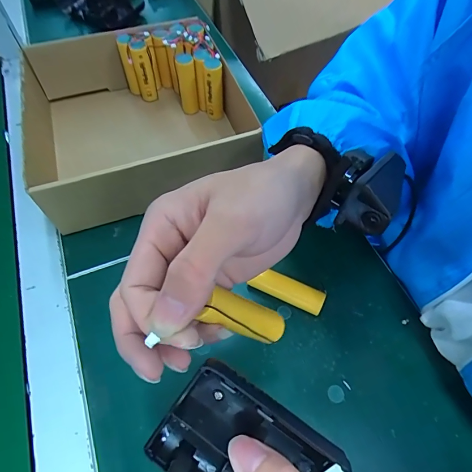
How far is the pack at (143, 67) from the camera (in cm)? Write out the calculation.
Endpoints: (136, 40), (151, 102)
True size ≈ 8.4 cm
Apparent size = √((151 − 136)² + (102 − 40)²) = 64 px
Focal length ≈ 340 px
Distance from the camera = focal length × true size ÷ apparent size = 340 × 8.4 ÷ 64 = 44.6 cm
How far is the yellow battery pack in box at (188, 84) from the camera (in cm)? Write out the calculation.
Endpoints: (183, 53), (191, 115)
True size ≈ 7.9 cm
Apparent size = √((191 − 183)² + (115 − 53)²) = 63 px
Distance from the camera = focal length × true size ÷ apparent size = 340 × 7.9 ÷ 63 = 42.6 cm
